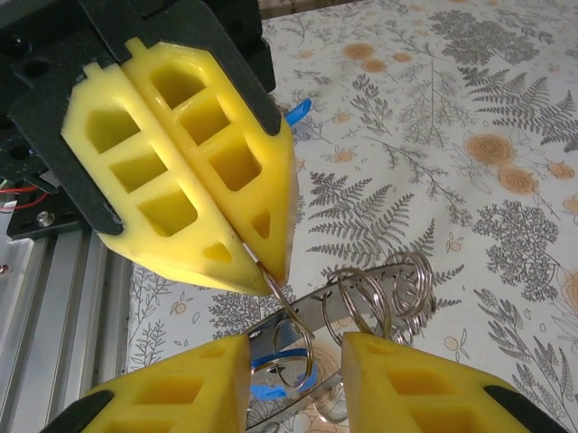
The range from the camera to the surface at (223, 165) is 8cm.
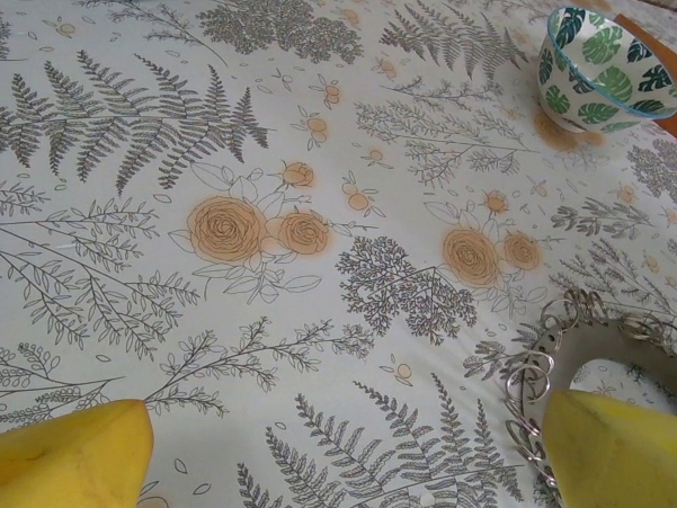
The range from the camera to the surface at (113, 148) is 23cm.
